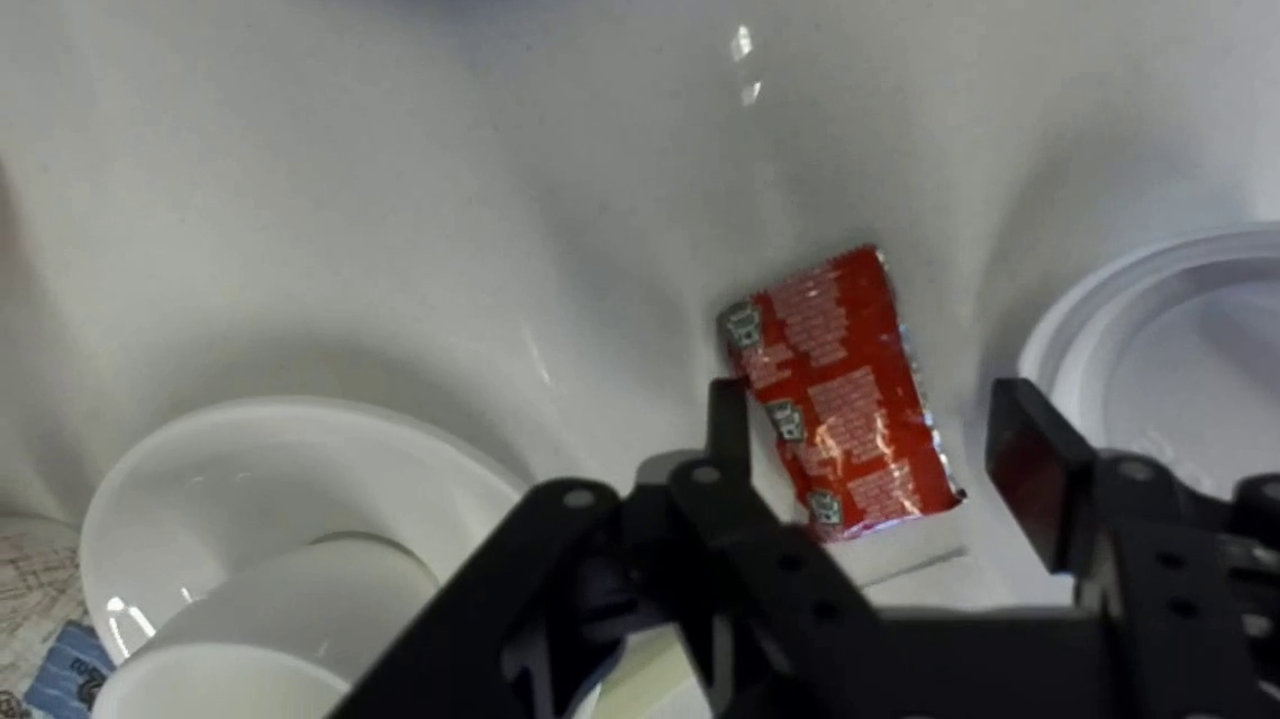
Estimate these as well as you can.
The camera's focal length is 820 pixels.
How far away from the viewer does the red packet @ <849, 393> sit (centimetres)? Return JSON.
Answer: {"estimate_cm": 16.7}
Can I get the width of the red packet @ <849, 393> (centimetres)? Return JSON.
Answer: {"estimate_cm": 3.1}
